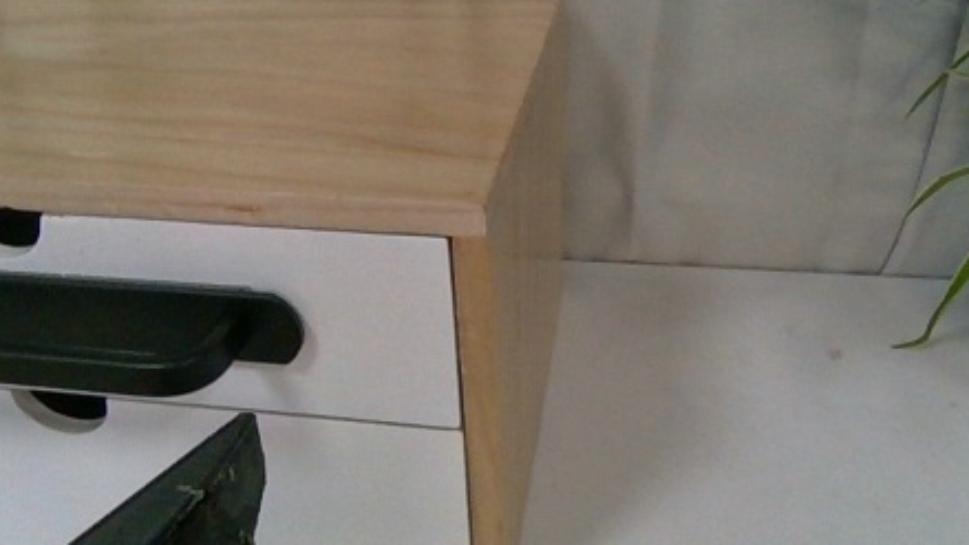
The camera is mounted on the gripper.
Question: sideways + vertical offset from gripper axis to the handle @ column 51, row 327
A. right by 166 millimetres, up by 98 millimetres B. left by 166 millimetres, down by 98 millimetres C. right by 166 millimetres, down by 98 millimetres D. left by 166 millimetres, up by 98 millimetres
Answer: B. left by 166 millimetres, down by 98 millimetres

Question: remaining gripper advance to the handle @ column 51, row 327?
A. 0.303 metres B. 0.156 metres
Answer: B. 0.156 metres

